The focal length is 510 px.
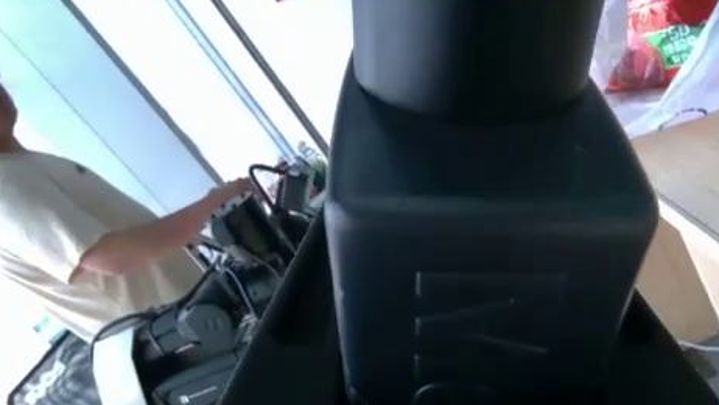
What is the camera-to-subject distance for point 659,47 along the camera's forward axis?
1.245 ft

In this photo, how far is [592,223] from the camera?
0.055 m

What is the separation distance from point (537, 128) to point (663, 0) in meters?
0.397

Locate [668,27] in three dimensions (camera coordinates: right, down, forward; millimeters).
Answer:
(236, -135, 369)

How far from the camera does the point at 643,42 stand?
0.390m

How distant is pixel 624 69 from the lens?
41.5 centimetres

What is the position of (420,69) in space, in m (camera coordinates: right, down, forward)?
(0.008, -0.017, 0.064)

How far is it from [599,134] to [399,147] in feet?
0.088

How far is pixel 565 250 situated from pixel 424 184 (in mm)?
18

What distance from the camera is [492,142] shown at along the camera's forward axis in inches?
2.48

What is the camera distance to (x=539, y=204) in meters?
0.056

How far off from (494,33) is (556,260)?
0.092 ft

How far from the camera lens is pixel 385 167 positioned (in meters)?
0.060

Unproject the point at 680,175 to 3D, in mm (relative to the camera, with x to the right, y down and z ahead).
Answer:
(220, -19, 329)

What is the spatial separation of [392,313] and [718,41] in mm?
380

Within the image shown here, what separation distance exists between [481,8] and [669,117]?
352mm

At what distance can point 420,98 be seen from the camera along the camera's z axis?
66mm

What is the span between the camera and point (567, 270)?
2.30 inches
